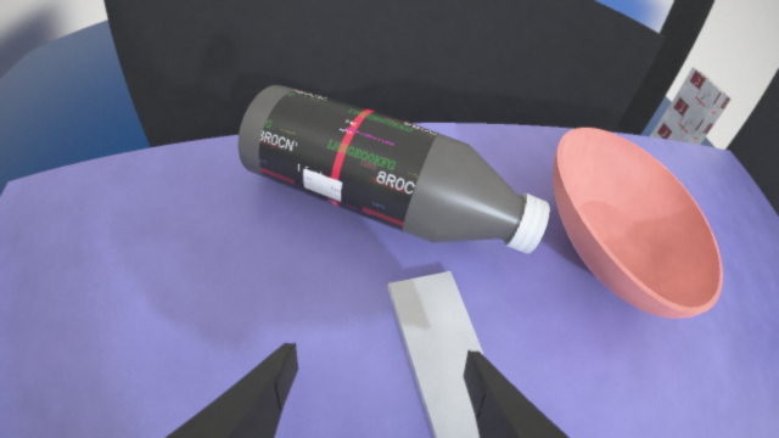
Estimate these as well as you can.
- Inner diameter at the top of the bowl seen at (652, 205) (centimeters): 14.4
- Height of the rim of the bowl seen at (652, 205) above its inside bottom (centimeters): 4.1
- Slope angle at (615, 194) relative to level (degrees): 36
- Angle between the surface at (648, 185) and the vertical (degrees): 37
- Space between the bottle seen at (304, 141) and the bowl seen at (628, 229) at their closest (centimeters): 0.9
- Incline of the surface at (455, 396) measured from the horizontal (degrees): 0
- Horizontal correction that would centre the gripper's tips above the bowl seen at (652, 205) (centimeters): 18.5
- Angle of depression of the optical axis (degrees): 51
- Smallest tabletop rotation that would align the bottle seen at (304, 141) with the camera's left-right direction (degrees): 21
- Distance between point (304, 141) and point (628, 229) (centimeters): 23.4
